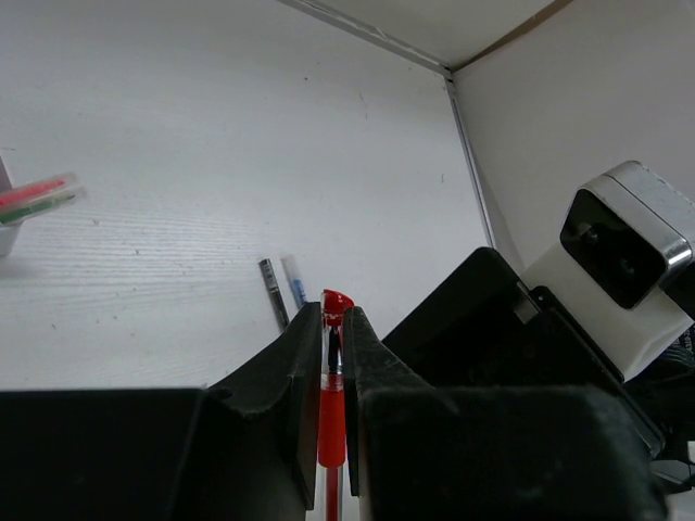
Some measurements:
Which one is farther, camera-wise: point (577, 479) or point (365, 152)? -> point (365, 152)
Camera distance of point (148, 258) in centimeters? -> 38.7
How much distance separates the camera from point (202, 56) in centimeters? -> 48.1
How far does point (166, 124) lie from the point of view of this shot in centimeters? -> 43.2
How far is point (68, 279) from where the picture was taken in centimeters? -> 34.2
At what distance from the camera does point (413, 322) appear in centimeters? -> 18.7
